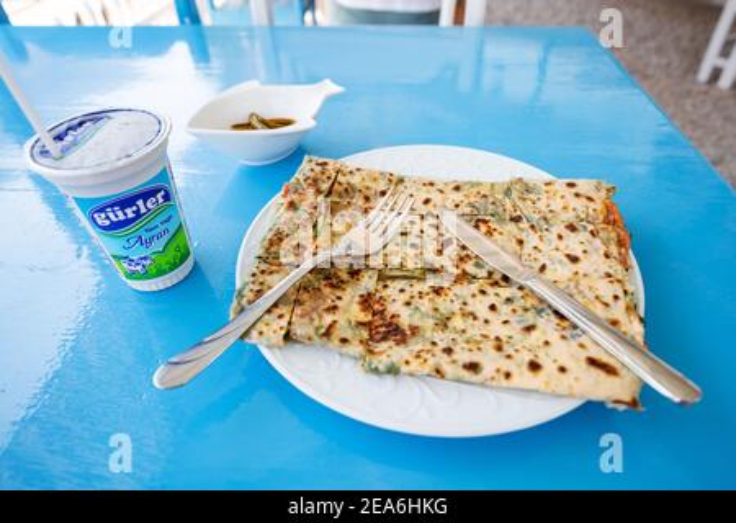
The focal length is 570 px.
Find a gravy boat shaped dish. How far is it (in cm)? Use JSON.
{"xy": [265, 107], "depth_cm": 51.9}
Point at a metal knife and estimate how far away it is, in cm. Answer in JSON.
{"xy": [578, 316], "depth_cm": 32.9}
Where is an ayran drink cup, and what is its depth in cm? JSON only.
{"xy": [121, 190], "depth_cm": 33.7}
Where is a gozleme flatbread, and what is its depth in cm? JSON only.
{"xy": [455, 283], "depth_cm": 36.4}
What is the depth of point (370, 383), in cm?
31.6
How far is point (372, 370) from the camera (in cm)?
32.0
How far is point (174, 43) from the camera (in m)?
0.70
